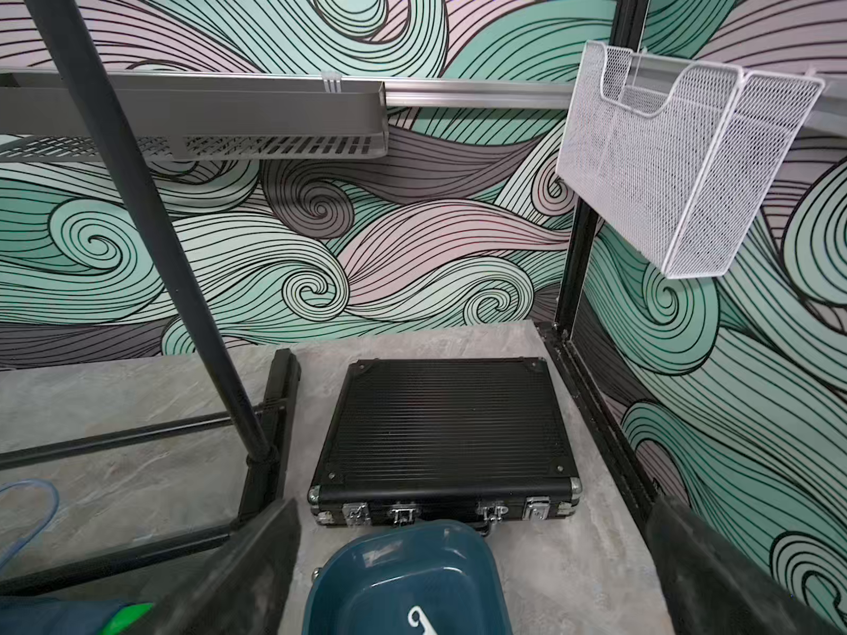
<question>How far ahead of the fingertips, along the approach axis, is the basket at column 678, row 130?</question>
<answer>Around 268mm to go.</answer>
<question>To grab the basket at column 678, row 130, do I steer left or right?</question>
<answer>Easy: right.</answer>
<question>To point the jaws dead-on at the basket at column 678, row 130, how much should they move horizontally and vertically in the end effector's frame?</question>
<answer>It's 173mm to the right and 83mm up in the gripper's frame.</answer>
